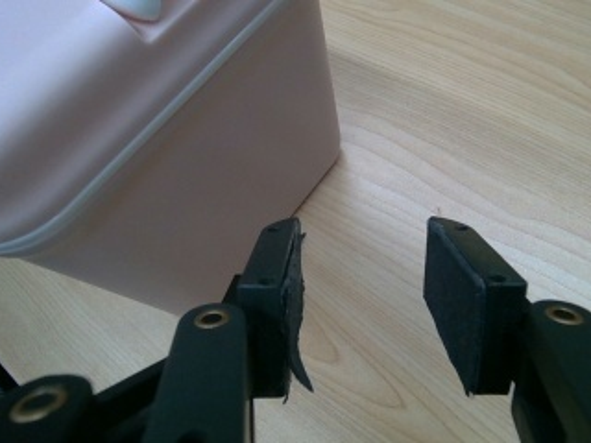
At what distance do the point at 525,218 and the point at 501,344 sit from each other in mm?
175

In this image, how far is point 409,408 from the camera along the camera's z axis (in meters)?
0.193

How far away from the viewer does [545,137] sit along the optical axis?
0.234 metres

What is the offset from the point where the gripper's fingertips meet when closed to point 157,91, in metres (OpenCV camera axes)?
(-0.059, -0.047, 0.011)

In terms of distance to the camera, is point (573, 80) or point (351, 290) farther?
point (573, 80)

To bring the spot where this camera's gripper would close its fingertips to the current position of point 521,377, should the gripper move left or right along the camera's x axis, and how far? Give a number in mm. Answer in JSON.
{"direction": "right", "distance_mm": 21}

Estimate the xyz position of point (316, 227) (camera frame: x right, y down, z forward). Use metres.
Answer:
(0.013, 0.004, 0.243)

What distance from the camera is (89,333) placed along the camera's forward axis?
248 mm

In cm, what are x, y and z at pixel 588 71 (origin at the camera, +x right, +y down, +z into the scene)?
(19.2, -9.9, 24.6)

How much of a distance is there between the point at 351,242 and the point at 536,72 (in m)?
0.171

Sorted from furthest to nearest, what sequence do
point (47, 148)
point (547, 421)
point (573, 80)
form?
1. point (573, 80)
2. point (47, 148)
3. point (547, 421)

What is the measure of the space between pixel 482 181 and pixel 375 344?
0.378 ft

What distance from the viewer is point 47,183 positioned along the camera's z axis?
0.365 ft

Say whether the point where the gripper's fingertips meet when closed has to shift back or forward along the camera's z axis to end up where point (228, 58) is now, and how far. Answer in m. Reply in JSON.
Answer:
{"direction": "forward", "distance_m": 0.023}

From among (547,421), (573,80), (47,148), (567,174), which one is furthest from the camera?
(573,80)

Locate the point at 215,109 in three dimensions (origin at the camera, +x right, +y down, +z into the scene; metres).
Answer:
(-0.028, -0.039, 0.143)

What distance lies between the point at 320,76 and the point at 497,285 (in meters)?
0.145

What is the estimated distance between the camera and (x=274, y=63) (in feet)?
0.507

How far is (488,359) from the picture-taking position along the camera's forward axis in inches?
2.81

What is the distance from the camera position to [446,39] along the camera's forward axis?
281mm

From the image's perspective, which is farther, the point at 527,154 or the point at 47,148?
the point at 527,154

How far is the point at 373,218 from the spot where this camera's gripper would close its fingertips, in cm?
13.0

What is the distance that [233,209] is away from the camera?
0.609ft

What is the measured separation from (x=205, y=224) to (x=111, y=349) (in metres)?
0.120

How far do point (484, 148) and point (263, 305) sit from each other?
8.48 inches

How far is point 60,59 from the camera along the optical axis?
10.5 cm

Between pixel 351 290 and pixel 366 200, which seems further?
pixel 366 200
